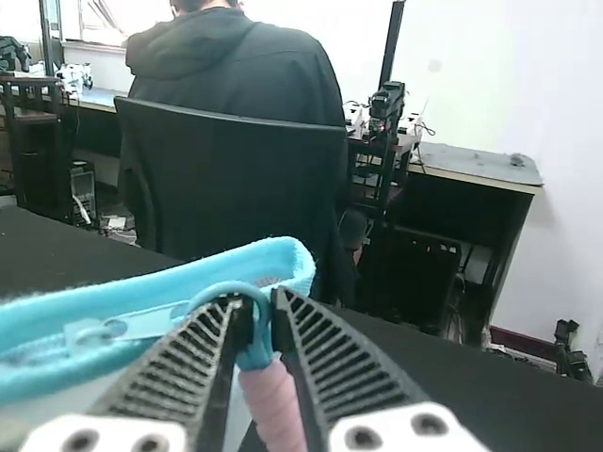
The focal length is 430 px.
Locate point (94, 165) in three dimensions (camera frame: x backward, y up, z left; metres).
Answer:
(-2.507, 0.330, 1.176)

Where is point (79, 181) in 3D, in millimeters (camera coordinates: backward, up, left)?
(-2369, 223, 1194)

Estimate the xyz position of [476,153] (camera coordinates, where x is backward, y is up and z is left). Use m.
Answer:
(-1.662, 0.266, -0.699)

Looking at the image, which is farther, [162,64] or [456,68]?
[456,68]

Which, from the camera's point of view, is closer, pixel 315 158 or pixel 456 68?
pixel 315 158

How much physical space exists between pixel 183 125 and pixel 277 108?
0.183m

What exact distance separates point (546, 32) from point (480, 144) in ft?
1.436

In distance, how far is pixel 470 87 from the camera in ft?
5.487

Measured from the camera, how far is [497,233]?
1.592m

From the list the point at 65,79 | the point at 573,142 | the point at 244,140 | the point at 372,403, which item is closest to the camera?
the point at 372,403

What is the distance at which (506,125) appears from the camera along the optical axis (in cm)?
163.8

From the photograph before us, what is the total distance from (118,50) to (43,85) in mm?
498

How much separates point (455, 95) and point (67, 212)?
1942mm

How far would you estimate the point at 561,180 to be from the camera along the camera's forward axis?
4.984 ft

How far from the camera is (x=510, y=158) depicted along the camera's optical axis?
161.7 cm

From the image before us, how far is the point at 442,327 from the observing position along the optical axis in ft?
5.297

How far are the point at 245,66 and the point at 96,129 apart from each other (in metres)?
1.915

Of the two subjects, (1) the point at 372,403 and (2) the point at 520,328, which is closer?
(1) the point at 372,403

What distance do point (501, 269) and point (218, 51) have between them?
1.328 meters

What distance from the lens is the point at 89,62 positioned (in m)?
2.557

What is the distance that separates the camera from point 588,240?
148.7 centimetres

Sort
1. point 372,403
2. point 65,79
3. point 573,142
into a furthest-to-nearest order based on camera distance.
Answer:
1. point 65,79
2. point 573,142
3. point 372,403

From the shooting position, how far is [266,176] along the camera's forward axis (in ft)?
2.585
